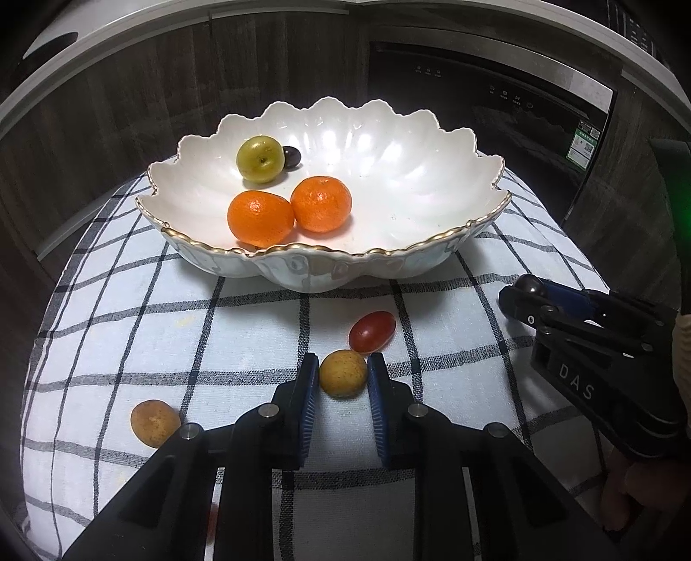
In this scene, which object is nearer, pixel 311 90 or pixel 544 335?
pixel 544 335

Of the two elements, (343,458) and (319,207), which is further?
(319,207)

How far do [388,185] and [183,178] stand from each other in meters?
0.194

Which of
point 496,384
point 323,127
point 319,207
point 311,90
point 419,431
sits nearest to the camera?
point 419,431

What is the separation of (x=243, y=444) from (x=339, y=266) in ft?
0.241

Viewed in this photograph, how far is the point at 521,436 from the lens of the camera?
0.104 m

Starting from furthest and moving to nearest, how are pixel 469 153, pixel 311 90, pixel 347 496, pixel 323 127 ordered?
pixel 311 90, pixel 323 127, pixel 469 153, pixel 347 496

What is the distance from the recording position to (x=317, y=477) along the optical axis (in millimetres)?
100

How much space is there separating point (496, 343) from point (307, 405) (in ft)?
0.403

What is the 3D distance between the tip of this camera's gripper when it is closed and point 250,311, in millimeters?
68

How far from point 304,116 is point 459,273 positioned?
254 mm

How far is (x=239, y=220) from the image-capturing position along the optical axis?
154 mm

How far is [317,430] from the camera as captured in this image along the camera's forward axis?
0.377 feet

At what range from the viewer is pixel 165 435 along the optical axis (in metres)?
0.092

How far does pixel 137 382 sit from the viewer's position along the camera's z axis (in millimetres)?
121

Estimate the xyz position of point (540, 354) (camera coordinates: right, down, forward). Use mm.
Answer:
(85, 26, 89)

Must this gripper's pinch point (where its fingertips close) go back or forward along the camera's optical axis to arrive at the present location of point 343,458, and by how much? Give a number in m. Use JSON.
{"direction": "back", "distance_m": 0.025}

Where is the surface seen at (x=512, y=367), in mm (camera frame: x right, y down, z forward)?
(102, 44, 132)

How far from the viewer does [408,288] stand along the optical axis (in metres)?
0.171

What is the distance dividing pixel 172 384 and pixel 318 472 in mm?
95

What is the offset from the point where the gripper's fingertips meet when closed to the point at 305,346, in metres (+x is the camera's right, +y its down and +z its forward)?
(-0.020, -0.006, 0.014)

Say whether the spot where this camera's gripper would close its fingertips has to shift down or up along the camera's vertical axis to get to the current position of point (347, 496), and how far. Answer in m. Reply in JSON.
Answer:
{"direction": "down", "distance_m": 0.056}

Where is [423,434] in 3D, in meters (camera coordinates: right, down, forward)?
(0.023, 0.040, 0.065)

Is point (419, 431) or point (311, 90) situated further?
point (311, 90)

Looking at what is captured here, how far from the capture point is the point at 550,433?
4.02 inches

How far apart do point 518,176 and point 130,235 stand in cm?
63.7

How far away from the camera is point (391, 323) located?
14.1 centimetres
